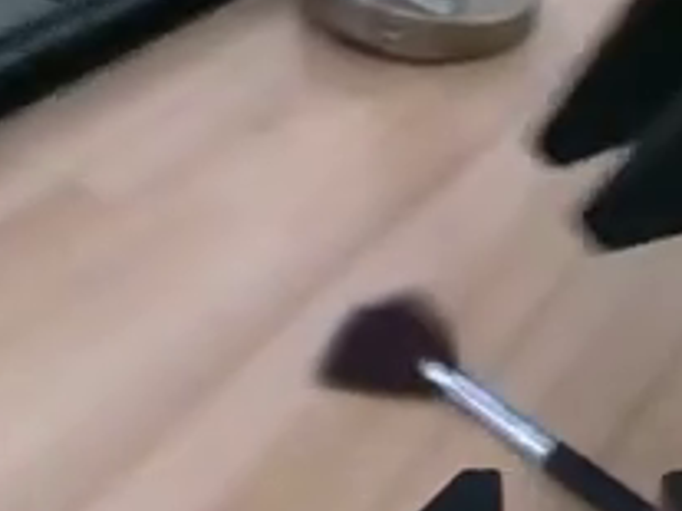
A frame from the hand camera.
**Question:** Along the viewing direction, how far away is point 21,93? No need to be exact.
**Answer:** approximately 37 cm

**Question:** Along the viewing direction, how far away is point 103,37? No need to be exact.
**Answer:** approximately 39 cm

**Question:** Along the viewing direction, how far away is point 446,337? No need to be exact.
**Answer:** approximately 29 cm

